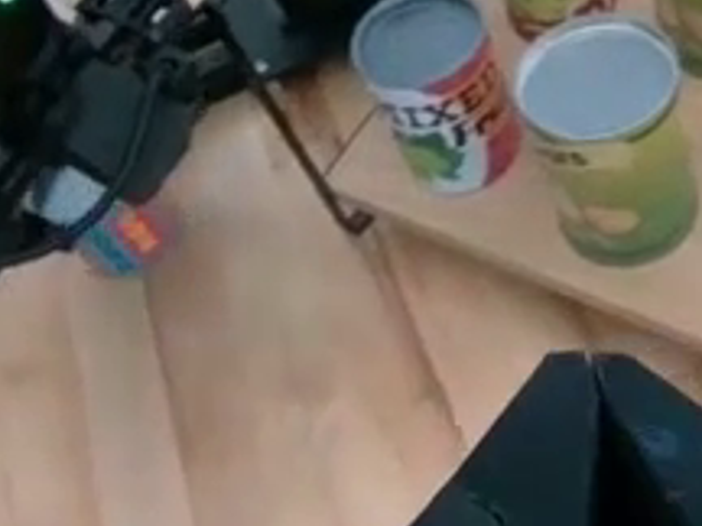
Question: If I drew a straight line from the point at (x=339, y=368) to the point at (x=544, y=417), how long would it be?
Options: 18.7 in | 62.8 in | 34.3 in
Answer: 18.7 in

Question: please estimate depth for the point at (x=615, y=267)
Options: 19.0 in | 10.4 in | 34.8 in | 5.7 in
Answer: 19.0 in

Question: What distance is the point at (x=108, y=115) from the camera at?
Options: 10.0 in | 5.0 in | 19.9 in | 39.7 in
Answer: 19.9 in

Question: I'd like to know which is nearer the camera: the point at (x=661, y=355) or the point at (x=544, y=417).
Options: the point at (x=544, y=417) | the point at (x=661, y=355)
Answer: the point at (x=544, y=417)

